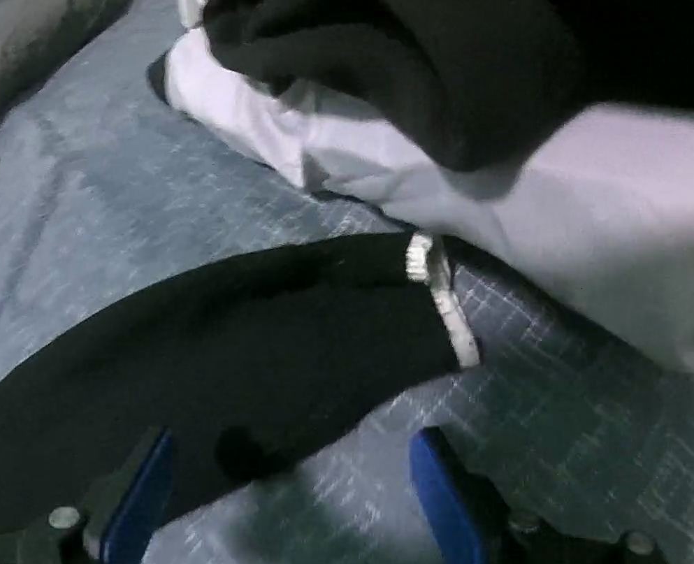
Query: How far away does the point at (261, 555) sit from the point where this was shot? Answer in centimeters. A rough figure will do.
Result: 13
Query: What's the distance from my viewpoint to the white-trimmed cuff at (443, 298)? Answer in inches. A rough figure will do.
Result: 7
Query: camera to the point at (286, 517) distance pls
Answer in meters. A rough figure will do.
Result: 0.14
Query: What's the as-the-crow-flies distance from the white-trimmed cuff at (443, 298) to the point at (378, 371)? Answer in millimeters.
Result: 39
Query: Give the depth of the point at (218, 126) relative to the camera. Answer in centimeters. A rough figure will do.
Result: 24
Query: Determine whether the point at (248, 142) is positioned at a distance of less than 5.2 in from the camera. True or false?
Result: False.
